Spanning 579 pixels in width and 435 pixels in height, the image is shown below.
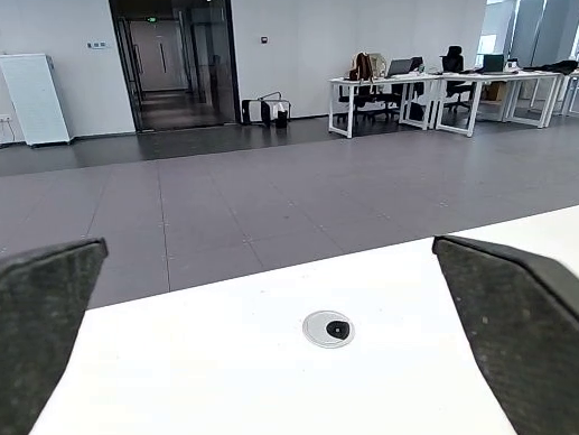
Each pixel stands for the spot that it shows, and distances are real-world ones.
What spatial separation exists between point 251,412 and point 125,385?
0.431ft

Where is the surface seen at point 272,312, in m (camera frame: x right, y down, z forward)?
(-0.022, 0.122, 0.430)

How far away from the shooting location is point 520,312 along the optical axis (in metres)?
0.06

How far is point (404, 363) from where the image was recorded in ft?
1.14

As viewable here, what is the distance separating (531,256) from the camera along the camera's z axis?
6.7cm

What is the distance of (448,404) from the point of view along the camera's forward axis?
301 millimetres

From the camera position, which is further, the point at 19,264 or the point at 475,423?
the point at 475,423

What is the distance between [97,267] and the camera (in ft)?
0.31

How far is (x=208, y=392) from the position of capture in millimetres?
318

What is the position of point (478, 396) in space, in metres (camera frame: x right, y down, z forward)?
(0.178, 0.168, 0.308)

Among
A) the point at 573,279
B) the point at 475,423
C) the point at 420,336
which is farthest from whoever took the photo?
the point at 420,336

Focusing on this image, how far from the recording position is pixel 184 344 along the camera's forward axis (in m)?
0.38

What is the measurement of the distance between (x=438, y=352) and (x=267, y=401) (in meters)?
0.19

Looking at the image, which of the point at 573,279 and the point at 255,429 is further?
the point at 255,429

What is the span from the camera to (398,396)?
0.31m

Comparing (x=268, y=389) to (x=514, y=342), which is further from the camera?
(x=268, y=389)

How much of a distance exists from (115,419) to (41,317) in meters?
0.29

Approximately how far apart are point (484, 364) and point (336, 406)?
0.868 ft

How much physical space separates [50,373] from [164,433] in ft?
0.86

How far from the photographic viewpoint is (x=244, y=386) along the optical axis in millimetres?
325

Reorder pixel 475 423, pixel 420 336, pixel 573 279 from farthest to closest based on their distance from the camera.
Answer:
pixel 420 336 → pixel 475 423 → pixel 573 279

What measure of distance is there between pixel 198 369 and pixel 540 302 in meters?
0.35

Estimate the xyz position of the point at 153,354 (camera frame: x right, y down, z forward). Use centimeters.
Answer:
(-14.9, 15.1, 36.6)
